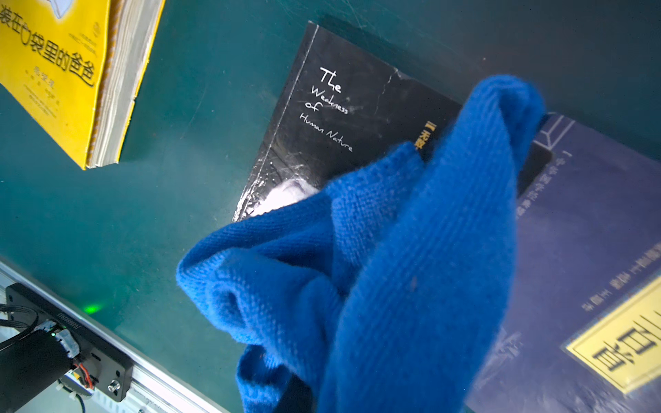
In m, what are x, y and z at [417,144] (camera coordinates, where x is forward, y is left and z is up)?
(0.136, -0.053, 0.032)

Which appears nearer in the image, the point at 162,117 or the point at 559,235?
the point at 559,235

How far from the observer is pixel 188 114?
0.621 ft

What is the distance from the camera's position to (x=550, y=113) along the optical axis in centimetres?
12.9

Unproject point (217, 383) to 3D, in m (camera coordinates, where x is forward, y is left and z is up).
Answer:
(0.259, 0.124, -0.189)

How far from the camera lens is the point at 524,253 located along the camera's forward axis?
0.142 metres

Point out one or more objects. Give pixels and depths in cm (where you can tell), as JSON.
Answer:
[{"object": "blue cloth", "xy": [392, 250]}, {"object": "yellow book", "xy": [53, 71], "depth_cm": 17.5}, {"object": "black book", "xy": [344, 117], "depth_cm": 14.3}]

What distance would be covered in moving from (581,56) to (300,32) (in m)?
0.160

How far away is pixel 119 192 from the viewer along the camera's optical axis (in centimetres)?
22.7

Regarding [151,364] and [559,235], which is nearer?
[559,235]

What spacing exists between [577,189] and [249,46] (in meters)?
0.221

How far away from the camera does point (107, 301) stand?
275 millimetres

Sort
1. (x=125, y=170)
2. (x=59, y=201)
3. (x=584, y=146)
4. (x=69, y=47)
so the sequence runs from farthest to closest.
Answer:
(x=59, y=201) → (x=125, y=170) → (x=69, y=47) → (x=584, y=146)

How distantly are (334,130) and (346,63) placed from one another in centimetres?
3.7

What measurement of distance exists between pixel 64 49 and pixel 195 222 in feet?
0.481

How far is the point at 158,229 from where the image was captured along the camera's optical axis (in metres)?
0.226

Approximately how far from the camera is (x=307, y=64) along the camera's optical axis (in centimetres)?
14.3

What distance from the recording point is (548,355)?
150 millimetres
